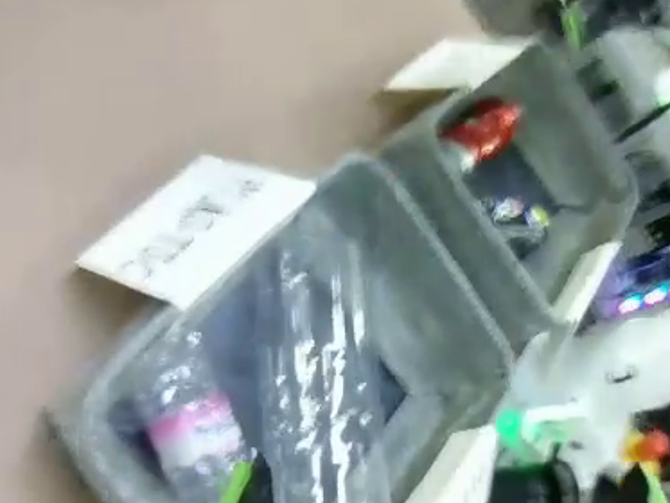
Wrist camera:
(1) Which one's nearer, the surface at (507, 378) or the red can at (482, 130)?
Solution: surface at (507, 378)
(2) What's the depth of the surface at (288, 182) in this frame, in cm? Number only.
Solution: 42.2
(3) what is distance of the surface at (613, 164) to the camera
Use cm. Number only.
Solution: 70.9
